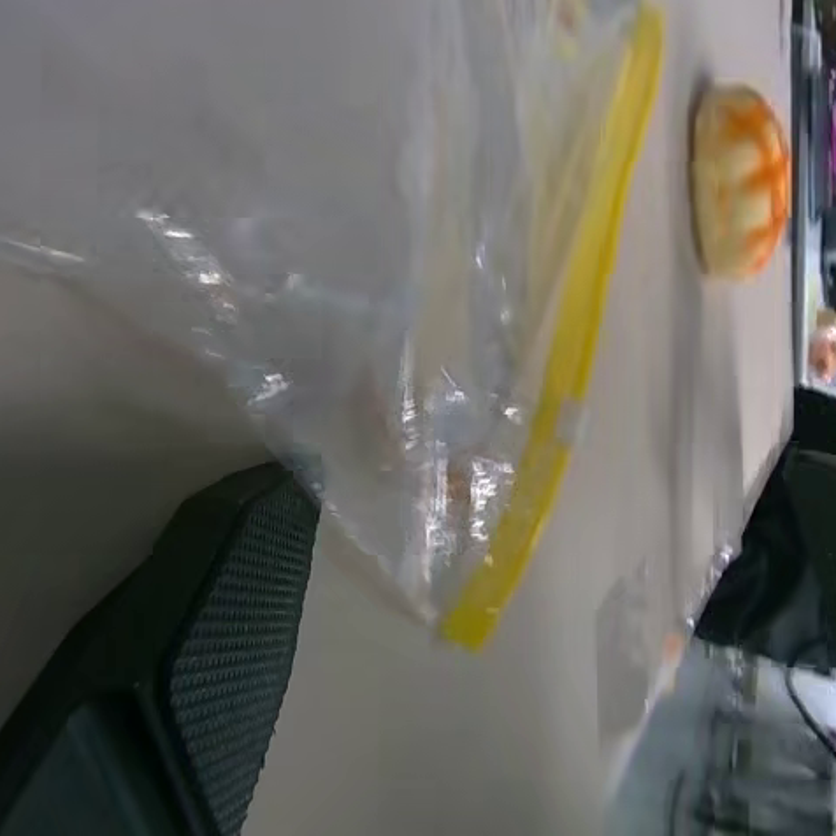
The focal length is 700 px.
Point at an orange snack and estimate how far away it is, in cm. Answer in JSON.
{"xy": [742, 151], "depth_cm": 31.2}
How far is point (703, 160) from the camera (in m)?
0.31
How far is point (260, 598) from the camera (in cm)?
7.5
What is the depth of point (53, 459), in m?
0.07
